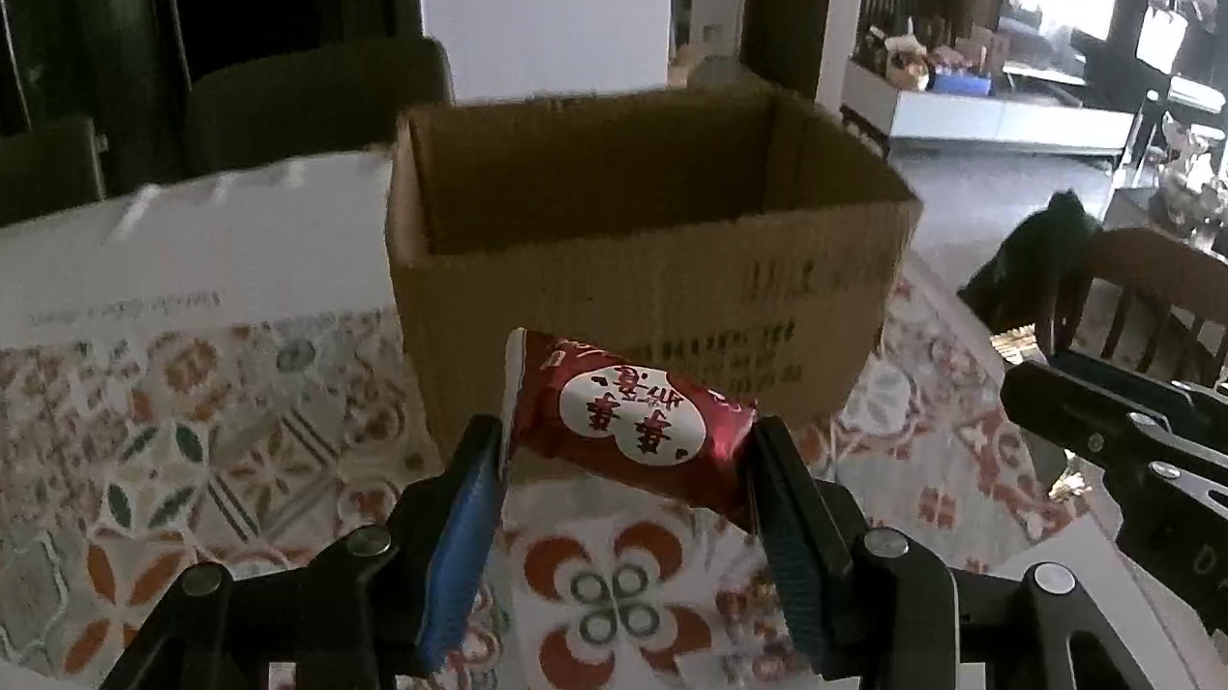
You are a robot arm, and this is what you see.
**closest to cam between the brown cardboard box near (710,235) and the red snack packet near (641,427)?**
the red snack packet

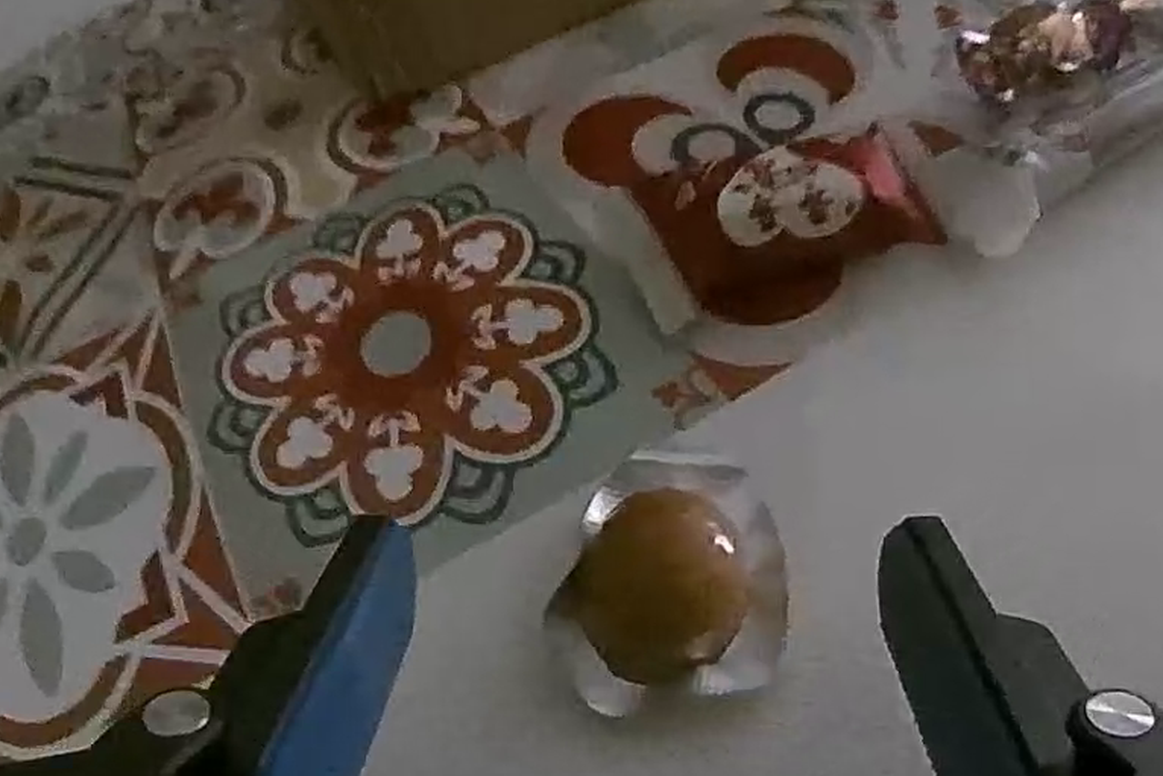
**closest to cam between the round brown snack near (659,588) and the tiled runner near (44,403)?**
the round brown snack

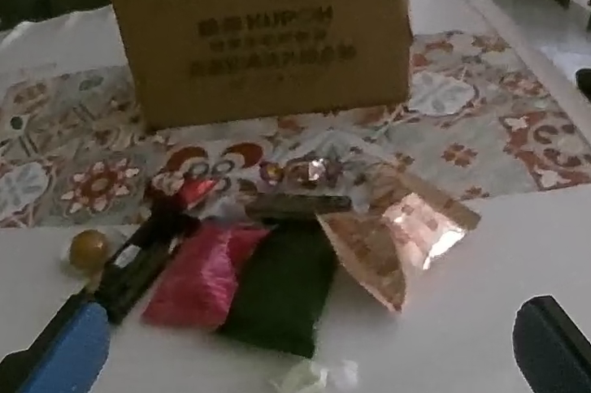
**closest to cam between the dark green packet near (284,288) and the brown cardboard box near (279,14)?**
the dark green packet

